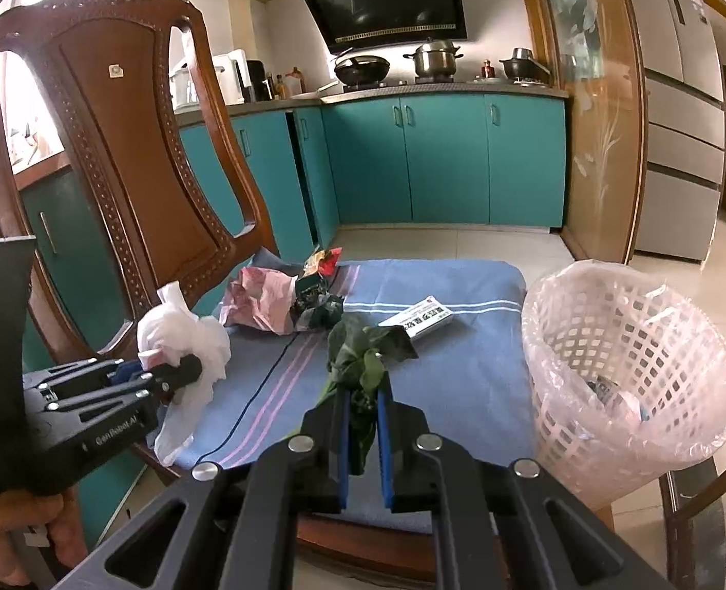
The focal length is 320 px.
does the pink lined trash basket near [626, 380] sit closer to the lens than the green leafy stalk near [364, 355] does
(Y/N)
N
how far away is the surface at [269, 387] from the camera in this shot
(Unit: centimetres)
31.3
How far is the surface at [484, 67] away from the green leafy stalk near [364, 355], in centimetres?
204.3
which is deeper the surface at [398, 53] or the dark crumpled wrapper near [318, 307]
surface at [398, 53]
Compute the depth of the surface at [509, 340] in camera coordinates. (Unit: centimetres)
30.6
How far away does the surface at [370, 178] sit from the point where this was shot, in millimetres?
1614
